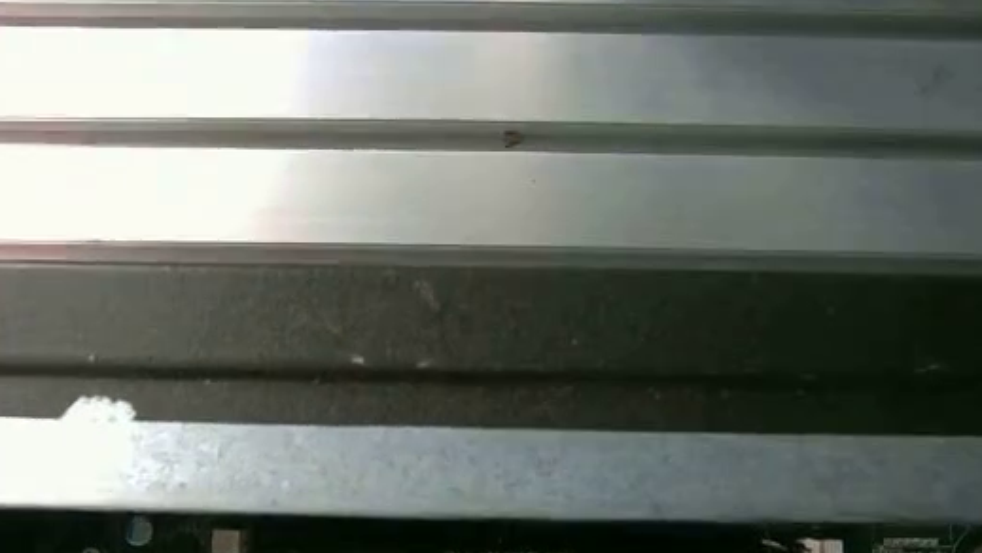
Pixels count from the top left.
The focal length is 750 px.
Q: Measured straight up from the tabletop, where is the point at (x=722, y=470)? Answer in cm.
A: Its height is 17cm.
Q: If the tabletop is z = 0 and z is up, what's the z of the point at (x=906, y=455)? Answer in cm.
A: It's 17cm up.
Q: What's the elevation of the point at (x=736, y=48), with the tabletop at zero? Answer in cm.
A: Its height is 0cm.
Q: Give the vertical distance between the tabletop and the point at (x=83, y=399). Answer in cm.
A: It's 17cm up.
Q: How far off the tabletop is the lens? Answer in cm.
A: The camera is at 22cm.
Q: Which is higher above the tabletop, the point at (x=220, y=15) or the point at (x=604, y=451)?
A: The point at (x=604, y=451) is higher.
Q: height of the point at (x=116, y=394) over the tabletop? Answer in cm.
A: Its height is 17cm.
